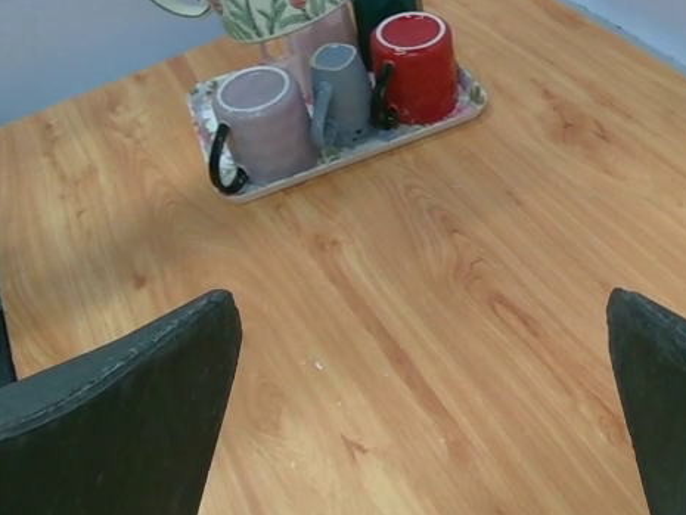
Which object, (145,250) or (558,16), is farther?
(558,16)

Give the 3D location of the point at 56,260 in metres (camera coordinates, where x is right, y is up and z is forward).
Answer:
(-0.269, -0.002, 0.642)

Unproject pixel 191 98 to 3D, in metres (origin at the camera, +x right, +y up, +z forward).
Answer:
(-0.172, 0.184, 0.749)

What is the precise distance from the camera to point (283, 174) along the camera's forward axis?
0.637 m

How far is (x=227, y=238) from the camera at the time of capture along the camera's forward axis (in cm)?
61.5

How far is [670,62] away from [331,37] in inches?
14.94

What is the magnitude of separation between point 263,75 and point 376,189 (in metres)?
0.154

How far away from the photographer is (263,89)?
2.009ft

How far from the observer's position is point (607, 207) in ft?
1.794

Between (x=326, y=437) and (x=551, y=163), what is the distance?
1.090 feet

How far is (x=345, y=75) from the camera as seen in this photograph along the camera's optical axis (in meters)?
0.606

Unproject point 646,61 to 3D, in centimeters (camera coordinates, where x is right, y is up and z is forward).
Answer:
(34.1, 22.1, 66.5)

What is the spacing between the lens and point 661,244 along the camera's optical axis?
51.0cm

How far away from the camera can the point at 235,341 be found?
0.152 m

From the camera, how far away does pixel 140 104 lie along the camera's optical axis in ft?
2.584

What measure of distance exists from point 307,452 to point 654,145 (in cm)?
42.8

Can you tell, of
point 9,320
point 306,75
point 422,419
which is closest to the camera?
point 422,419

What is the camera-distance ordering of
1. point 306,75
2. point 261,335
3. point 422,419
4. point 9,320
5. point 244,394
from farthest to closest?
point 306,75
point 9,320
point 261,335
point 244,394
point 422,419

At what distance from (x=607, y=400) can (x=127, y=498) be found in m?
0.408

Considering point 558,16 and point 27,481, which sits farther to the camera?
point 558,16

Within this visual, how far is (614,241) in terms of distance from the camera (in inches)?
20.55

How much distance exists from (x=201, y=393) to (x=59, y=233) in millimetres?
591

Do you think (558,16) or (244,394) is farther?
(558,16)
